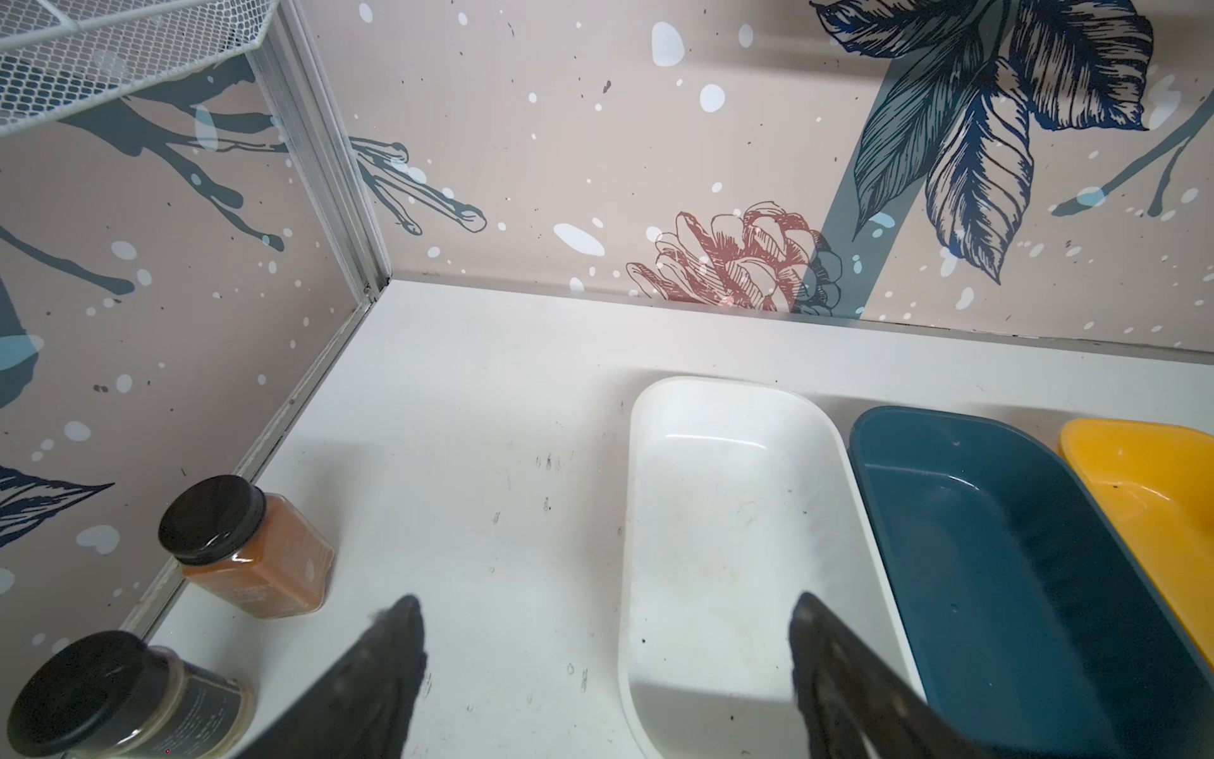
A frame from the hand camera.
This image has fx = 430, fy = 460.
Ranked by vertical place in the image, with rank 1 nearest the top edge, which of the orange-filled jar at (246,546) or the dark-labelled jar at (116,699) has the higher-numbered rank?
the dark-labelled jar
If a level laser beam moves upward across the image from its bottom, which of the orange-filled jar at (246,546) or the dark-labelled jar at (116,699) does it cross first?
the dark-labelled jar
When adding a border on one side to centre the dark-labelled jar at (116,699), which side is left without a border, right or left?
right
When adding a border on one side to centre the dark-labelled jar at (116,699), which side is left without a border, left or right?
right
